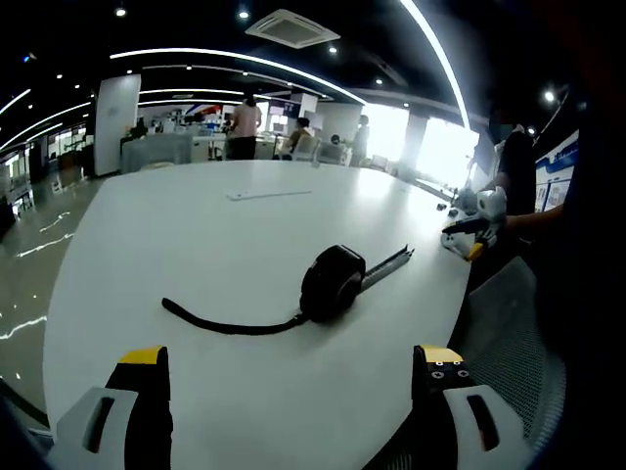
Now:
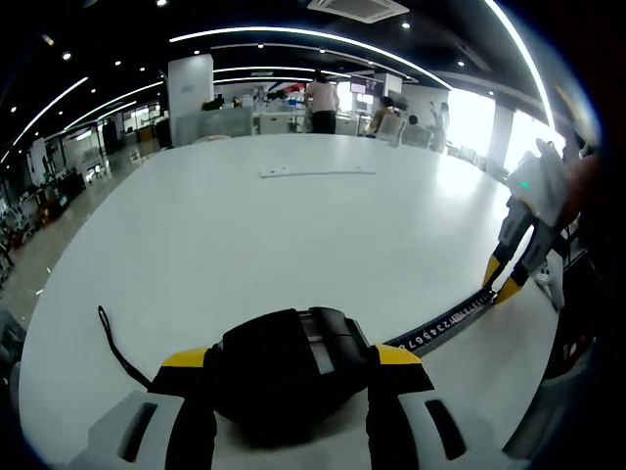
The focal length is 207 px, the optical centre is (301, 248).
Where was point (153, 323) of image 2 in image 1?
[222, 297]
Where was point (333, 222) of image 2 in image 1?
[300, 226]
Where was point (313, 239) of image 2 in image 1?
[294, 236]
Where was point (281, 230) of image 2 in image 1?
[272, 233]
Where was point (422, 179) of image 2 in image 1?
[345, 192]
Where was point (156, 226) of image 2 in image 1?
[170, 239]
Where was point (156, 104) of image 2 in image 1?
[80, 127]
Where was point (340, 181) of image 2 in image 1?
[291, 200]
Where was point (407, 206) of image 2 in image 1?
[340, 212]
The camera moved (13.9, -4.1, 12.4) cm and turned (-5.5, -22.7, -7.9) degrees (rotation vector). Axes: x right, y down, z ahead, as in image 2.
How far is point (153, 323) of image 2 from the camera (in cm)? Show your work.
In image 1: (222, 297)
Lens distortion: too large to triangulate
Depth by eye ≈ 15.3 cm
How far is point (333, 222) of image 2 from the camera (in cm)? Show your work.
In image 1: (300, 226)
Lens distortion: small
With the camera's turn undone = (300, 226) rotated by (5.5, 22.7, 7.9) degrees = (392, 209)
Shift in x = 392 - 333 = 59 px
Pixels from centre = 392 - 301 = 91 px
Depth = (focal length · move right - pixels from centre · move ahead) / shift = (207 · 13.9 - 91 · 12.4) / 59 = (2877.3 - 1128.4) / 59 = 1748.9 / 59 = 29.6 cm
